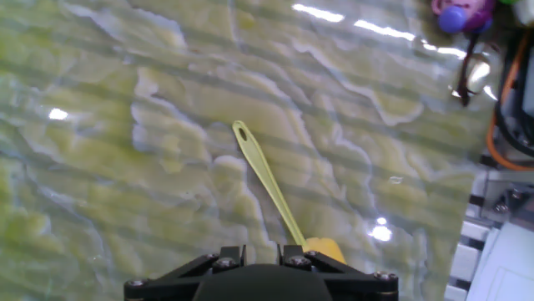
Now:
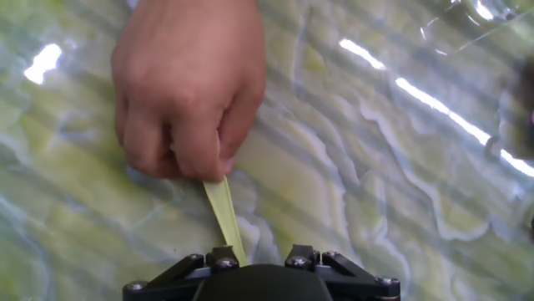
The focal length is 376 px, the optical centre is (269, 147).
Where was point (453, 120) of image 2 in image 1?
[369, 31]
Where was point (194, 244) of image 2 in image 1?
[200, 185]
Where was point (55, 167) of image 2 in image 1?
[82, 158]
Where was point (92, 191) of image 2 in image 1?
[113, 167]
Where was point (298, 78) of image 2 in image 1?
[239, 37]
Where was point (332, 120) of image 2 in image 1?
[275, 62]
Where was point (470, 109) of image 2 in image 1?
[380, 18]
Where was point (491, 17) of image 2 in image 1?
out of view
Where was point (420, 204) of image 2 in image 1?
[362, 104]
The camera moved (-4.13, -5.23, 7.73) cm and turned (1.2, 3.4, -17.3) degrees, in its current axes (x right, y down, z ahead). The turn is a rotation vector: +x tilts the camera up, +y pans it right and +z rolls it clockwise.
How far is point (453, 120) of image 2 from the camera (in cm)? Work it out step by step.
Match in image 1: (369, 31)
Lens distortion: small
Without the rotation = (369, 31) rotated by (-1.2, -3.4, 17.3) degrees = (373, 72)
Shift in x = 373 - 453 = -80 px
Pixels from centre = 373 - 269 = 104 px
Depth = (focal length * move right - pixels from centre * move ahead) / shift = (376 * (-4.13) - 104 * 7.73) / (-80) = (-1552.88 - 803.92) / (-80) = -2356.8 / (-80) = 29.5 cm
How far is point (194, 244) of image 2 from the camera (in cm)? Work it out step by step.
Match in image 1: (200, 185)
Lens distortion: small
Without the rotation = (200, 185) rotated by (-1.2, -3.4, 17.3) degrees = (167, 167)
Shift in y = 167 - 244 = -77 px
Pixels from centre = 167 - 147 = 20 px
Depth = (focal length * move down - pixels from centre * move ahead) / shift = (376 * (-5.23) - 20 * 7.73) / (-77) = (-1966.48 - 154.6) / (-77) = -2121.08 / (-77) = 27.5 cm
